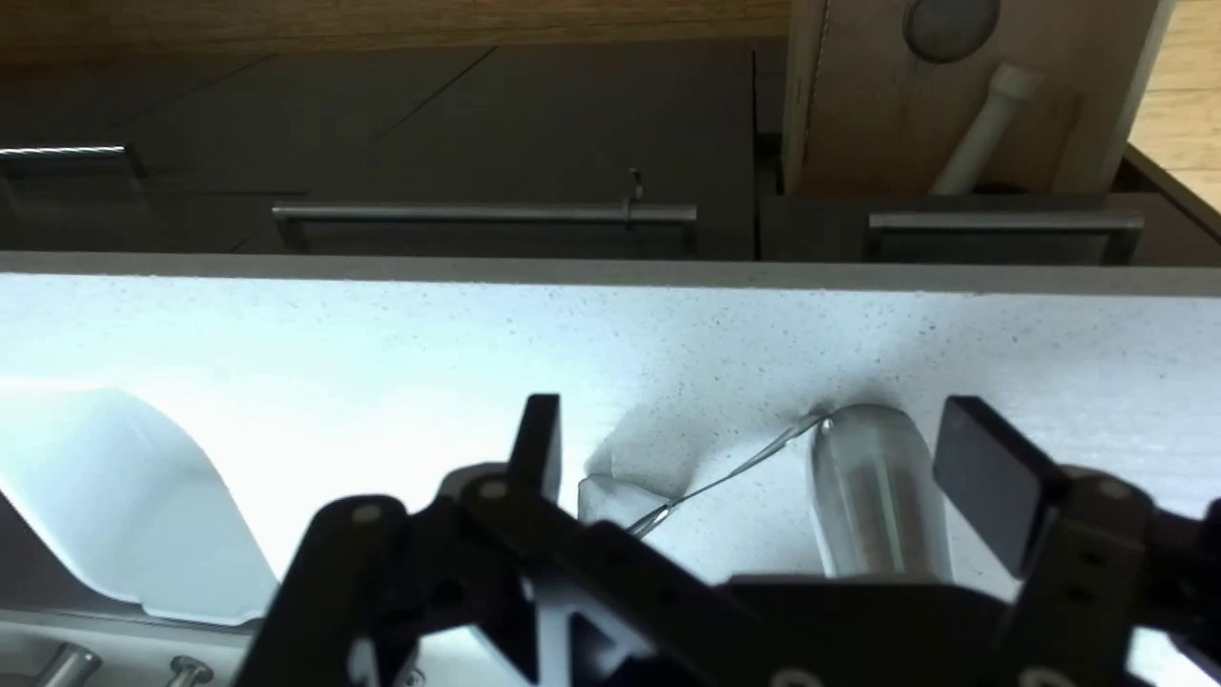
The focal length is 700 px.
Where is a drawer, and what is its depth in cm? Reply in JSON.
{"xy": [566, 113], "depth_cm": 82.9}
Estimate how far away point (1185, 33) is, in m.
1.13
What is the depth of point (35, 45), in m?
1.40
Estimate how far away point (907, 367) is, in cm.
45.8
